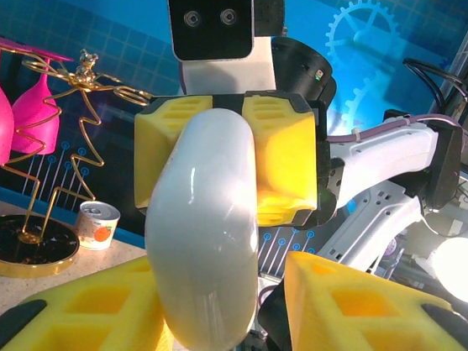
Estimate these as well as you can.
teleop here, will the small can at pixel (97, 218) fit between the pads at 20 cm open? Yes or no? Yes
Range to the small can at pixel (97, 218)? 58.3 cm
